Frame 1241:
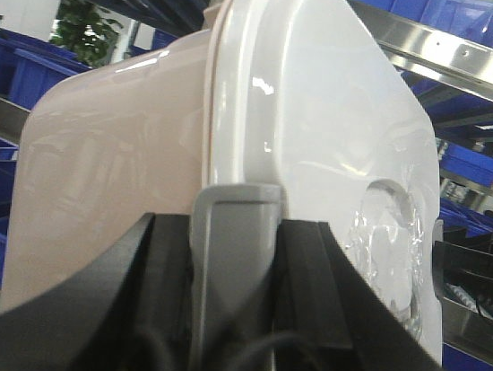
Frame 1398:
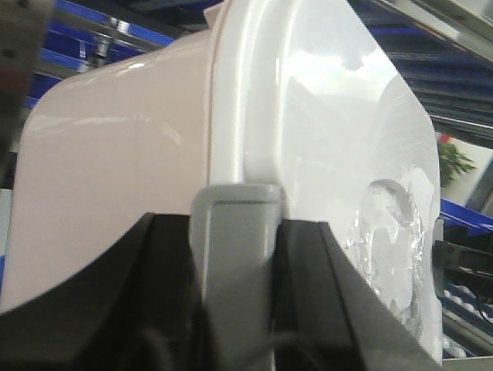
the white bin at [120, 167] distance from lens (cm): 15.9
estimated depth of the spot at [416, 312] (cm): 27.0
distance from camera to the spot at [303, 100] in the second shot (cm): 14.0
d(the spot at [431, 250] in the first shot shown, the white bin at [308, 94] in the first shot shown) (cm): 21.1
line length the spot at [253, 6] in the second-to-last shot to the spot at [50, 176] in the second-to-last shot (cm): 12.2
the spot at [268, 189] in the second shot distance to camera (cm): 10.3
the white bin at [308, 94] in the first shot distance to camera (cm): 15.0
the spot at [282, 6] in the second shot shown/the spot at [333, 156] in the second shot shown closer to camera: spot at [282, 6] in the second shot shown
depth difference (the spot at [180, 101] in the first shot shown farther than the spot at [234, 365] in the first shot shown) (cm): 5.7
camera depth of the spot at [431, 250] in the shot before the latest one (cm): 31.7
